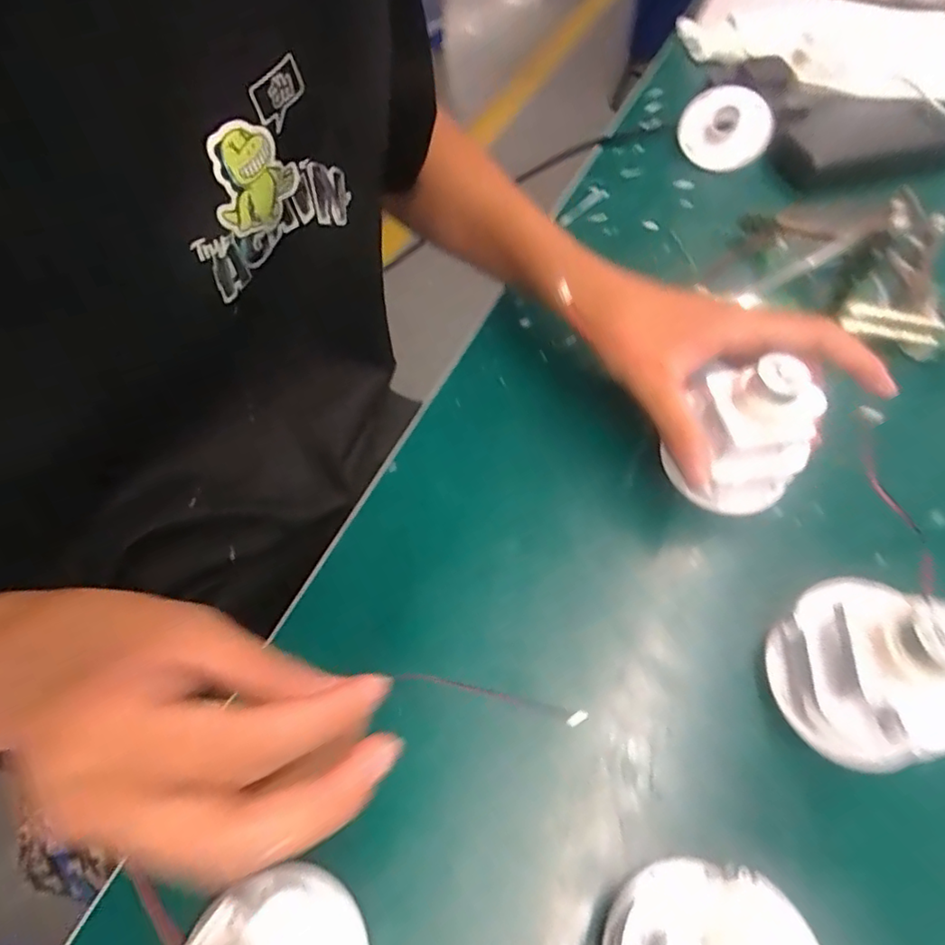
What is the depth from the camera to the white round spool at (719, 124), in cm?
50.6
